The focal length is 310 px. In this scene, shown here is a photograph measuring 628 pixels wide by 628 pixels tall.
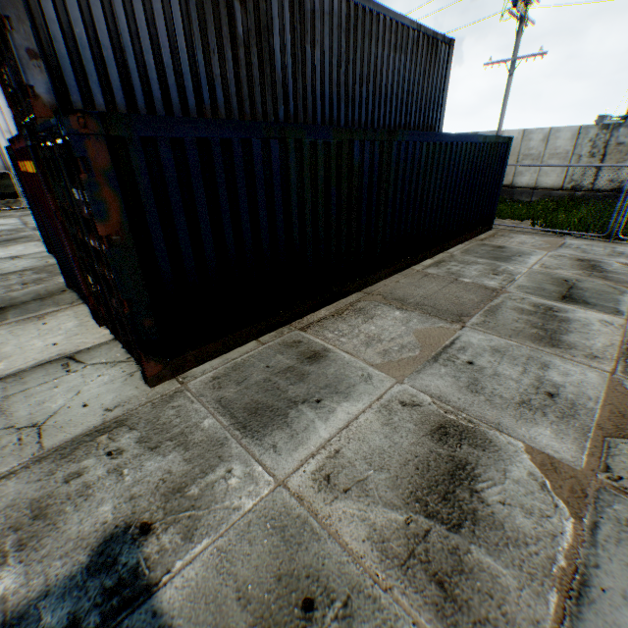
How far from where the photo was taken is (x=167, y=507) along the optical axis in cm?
264

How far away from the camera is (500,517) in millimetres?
2510

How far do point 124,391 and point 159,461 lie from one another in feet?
4.55

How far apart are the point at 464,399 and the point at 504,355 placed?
1297 mm

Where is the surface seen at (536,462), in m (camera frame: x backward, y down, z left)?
(-2.94, 1.39, -2.08)

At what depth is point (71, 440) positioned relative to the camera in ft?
10.8

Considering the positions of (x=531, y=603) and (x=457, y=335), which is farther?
(x=457, y=335)

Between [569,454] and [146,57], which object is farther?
[146,57]

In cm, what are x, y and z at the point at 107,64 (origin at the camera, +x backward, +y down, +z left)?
(-470, -374, 309)

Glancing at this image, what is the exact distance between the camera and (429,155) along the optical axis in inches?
280

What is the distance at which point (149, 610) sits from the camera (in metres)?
2.04

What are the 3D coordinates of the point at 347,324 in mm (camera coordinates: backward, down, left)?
(-5418, 178, -584)

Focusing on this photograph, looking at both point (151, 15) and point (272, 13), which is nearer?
point (151, 15)

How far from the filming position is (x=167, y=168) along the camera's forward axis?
11.2 feet

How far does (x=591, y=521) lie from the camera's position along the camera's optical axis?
8.10 feet

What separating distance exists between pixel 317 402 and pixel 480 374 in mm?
2198

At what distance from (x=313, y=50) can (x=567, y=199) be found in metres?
15.1

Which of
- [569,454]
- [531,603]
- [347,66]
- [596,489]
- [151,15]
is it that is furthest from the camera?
[347,66]

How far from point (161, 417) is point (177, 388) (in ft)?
1.66

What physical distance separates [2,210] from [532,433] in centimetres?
2821

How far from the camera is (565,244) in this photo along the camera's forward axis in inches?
378

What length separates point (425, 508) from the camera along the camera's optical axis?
8.48ft

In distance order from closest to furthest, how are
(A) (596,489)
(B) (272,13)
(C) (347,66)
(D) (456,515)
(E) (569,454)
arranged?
(D) (456,515)
(A) (596,489)
(E) (569,454)
(B) (272,13)
(C) (347,66)
